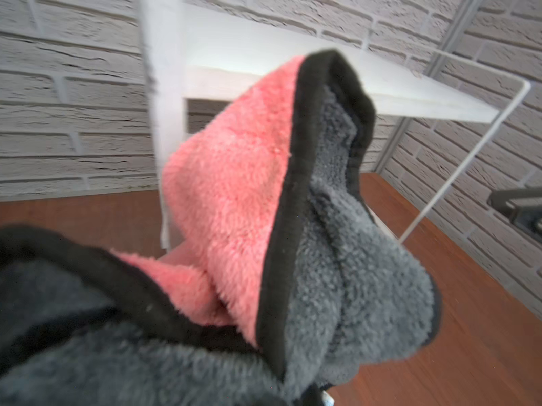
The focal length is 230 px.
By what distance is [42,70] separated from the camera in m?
0.371

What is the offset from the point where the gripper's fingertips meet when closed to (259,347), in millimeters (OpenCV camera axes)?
(-7, -21, -41)

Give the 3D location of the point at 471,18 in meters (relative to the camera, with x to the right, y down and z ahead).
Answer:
(0.515, -0.443, 0.572)

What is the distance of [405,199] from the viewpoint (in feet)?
2.417

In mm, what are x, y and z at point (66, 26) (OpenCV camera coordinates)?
(-301, -244, 352)

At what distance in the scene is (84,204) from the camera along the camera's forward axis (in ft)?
1.489

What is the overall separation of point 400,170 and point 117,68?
82.4 cm

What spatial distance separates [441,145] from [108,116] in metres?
0.849

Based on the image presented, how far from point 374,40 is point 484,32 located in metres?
0.279

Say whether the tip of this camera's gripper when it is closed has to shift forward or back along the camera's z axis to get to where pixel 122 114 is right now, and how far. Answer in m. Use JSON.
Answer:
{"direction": "forward", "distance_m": 0.356}

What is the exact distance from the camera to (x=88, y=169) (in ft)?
1.579

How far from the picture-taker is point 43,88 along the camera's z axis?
1.258 feet

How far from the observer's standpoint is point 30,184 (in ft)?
1.496

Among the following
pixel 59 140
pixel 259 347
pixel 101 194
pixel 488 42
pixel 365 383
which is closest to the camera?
pixel 259 347

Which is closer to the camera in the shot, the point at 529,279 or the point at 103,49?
the point at 103,49

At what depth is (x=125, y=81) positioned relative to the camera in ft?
1.377

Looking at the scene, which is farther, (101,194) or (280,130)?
(101,194)

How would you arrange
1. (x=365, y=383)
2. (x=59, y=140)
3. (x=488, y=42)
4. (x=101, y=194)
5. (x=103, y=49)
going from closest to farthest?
(x=365, y=383)
(x=103, y=49)
(x=59, y=140)
(x=101, y=194)
(x=488, y=42)

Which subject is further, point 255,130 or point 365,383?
point 365,383

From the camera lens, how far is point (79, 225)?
1.383 feet

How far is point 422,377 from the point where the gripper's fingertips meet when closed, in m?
0.413

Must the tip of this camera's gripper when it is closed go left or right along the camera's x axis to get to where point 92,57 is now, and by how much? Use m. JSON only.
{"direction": "left", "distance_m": 0.291}

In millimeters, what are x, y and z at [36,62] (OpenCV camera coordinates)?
(-354, -200, 363)

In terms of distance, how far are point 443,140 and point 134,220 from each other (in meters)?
0.832

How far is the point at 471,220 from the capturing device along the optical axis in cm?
62.6

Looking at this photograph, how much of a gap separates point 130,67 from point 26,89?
15.5 cm

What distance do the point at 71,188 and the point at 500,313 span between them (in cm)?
95.9
